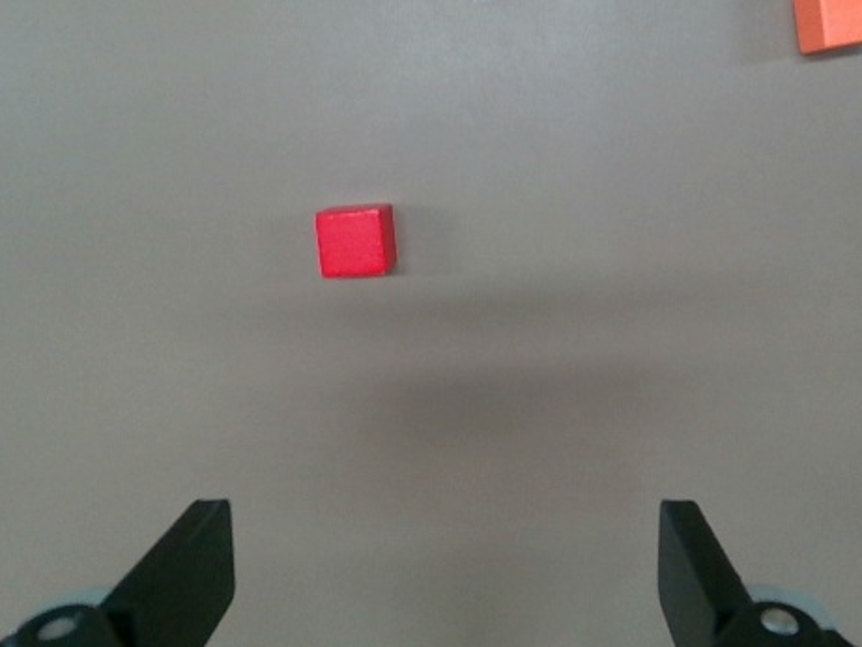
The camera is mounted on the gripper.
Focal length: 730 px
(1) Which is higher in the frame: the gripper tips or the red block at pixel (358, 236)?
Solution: the red block at pixel (358, 236)
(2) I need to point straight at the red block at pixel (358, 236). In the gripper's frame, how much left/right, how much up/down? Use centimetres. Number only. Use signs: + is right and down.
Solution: [-9, -4]
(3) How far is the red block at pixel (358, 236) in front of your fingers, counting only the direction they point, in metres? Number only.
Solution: 0.36
